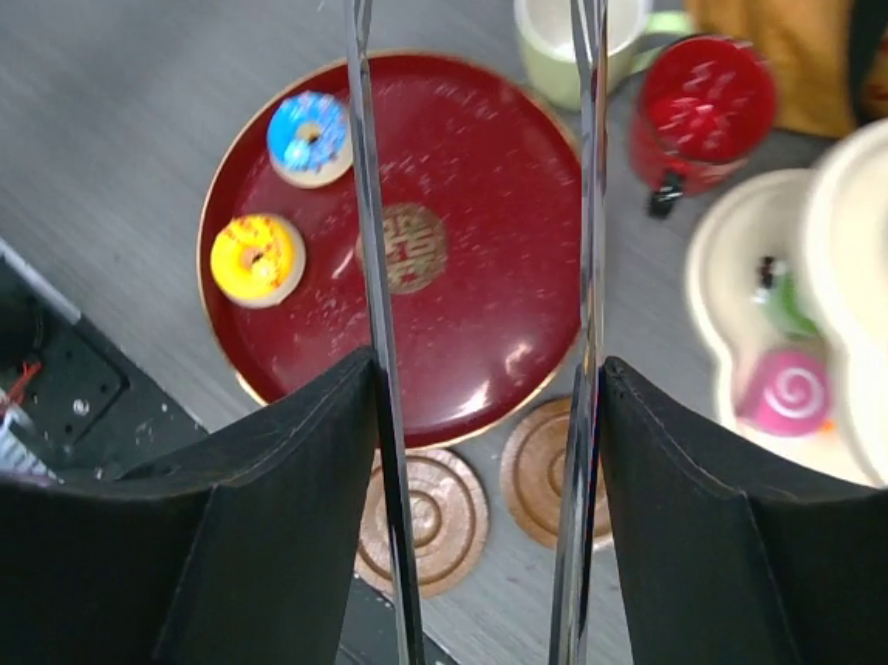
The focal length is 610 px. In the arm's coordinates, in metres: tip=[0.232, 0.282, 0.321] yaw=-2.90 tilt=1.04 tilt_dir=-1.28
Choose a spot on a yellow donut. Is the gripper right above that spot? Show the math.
Yellow donut: pixel (259, 254)
Going straight down, the gripper lands at: (525, 386)
Offset right in the image ≈ -0.194 m
Offset up in the image ≈ 0.092 m
Image right, in the arm's axes = (cos(yaw), sin(yaw)) = (cos(-2.90), sin(-2.90)) = (-0.971, -0.239)
Image up, in the arm's axes = (-sin(yaw), cos(yaw)) = (0.239, -0.971)
Move = offset right · image right + offset up · image up = -0.194 · (-0.971, -0.239) + 0.092 · (0.239, -0.971) = (0.210, -0.043) m
New position = tip + move = (0.232, 0.282) + (0.210, -0.043) = (0.442, 0.239) m
Length of the move = √(0.210² + (-0.043)²) = 0.214 m
Lined up (within 0.02 m)? 0.214 ≥ 0.02, so no
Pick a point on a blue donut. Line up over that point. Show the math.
Blue donut: pixel (307, 130)
Going straight down, the gripper lands at: (525, 386)
Offset right in the image ≈ -0.164 m
Offset up in the image ≈ 0.187 m
Image right, in the arm's axes = (cos(yaw), sin(yaw)) = (cos(-2.90), sin(-2.90)) = (-0.971, -0.239)
Image up, in the arm's axes = (-sin(yaw), cos(yaw)) = (0.239, -0.971)
Move = offset right · image right + offset up · image up = -0.164 · (-0.971, -0.239) + 0.187 · (0.239, -0.971) = (0.204, -0.142) m
New position = tip + move = (0.232, 0.282) + (0.204, -0.142) = (0.436, 0.140) m
Length of the move = √(0.204² + (-0.142)²) = 0.249 m
Lined up before the move (within 0.02 m)? 0.249 ≥ 0.02, so no
